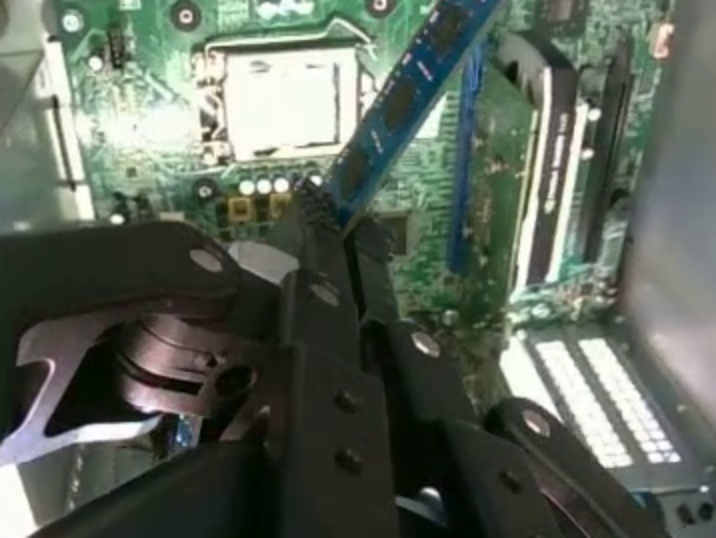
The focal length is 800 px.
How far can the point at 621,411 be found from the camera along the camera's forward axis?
14.19 inches

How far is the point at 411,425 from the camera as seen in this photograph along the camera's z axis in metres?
0.11

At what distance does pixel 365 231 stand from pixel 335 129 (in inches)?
7.08

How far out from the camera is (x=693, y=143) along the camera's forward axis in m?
0.34

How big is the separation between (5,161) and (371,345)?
16.8cm

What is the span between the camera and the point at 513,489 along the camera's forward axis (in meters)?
0.09

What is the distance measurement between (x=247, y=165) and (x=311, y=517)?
277 mm

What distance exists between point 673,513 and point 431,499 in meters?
0.24

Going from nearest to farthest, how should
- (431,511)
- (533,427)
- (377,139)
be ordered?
(431,511), (533,427), (377,139)

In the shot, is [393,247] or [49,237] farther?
[393,247]

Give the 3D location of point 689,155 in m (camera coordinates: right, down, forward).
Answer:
(0.132, -0.046, 0.337)

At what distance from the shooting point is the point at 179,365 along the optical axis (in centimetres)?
10.8

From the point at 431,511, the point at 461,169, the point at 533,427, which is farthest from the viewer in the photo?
the point at 461,169

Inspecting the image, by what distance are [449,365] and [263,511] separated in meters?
0.06

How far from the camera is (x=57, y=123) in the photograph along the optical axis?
31.8cm

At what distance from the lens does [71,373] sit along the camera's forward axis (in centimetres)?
9.5

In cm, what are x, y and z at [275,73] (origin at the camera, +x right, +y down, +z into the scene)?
(-3.3, -7.7, 31.3)

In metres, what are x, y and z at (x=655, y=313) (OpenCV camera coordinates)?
(0.134, 0.020, 0.377)

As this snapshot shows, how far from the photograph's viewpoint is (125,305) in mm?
96

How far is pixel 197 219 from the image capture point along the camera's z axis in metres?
0.35

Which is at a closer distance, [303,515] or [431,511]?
[303,515]

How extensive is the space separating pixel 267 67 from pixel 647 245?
7.51 inches

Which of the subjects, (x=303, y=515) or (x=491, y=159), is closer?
(x=303, y=515)
